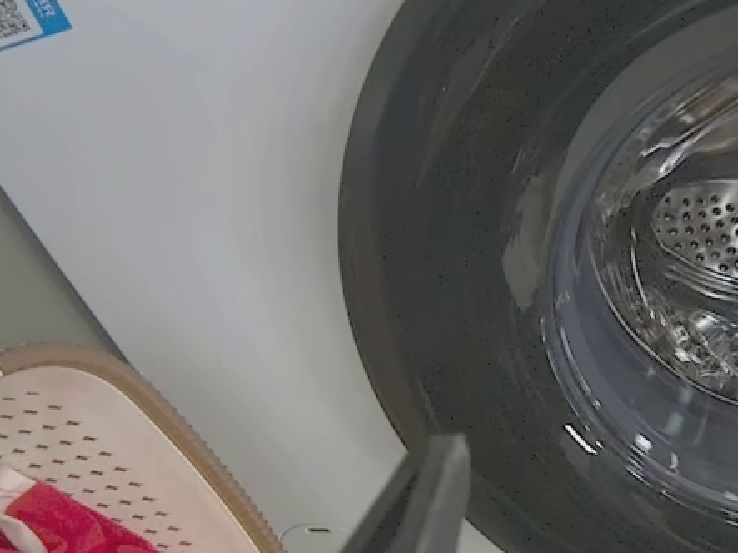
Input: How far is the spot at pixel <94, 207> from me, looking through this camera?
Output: 0.540 m
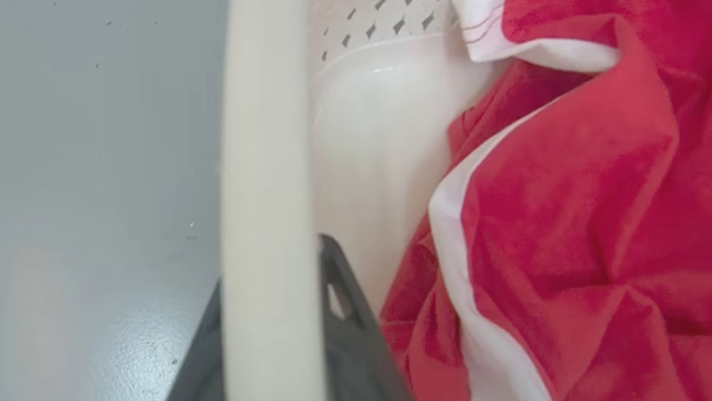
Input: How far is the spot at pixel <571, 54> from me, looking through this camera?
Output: 0.185 m
